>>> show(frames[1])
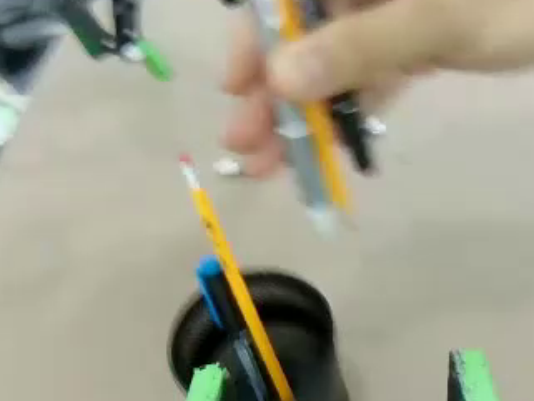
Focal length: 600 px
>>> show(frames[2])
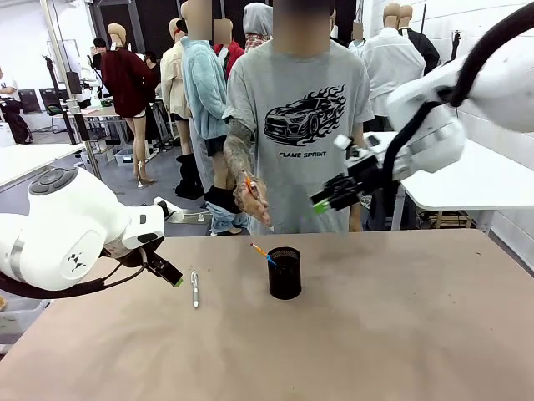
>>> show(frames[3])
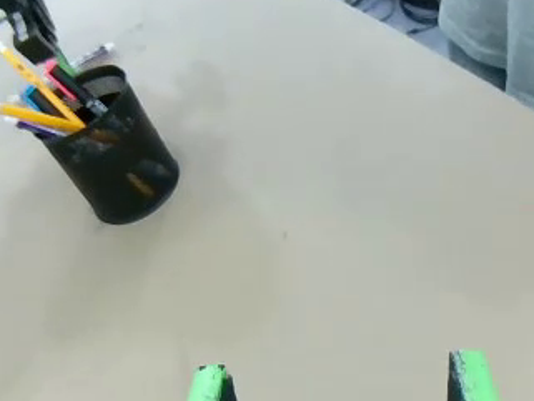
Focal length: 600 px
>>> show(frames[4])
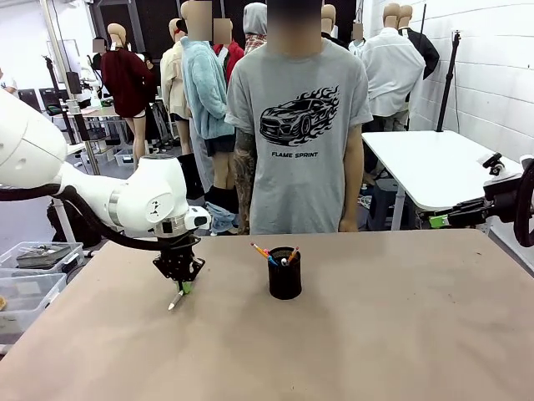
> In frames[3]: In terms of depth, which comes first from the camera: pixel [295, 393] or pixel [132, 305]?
Pixel [295, 393].
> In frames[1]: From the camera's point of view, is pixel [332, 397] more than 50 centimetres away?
Nope.
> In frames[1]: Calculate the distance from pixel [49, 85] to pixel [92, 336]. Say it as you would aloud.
Thirty-five centimetres.
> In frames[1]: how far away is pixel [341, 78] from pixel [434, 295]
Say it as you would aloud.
Twenty-four centimetres.
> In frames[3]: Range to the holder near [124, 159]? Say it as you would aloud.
Forty-four centimetres.
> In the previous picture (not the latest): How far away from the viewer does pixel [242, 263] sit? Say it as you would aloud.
Forty-one centimetres.
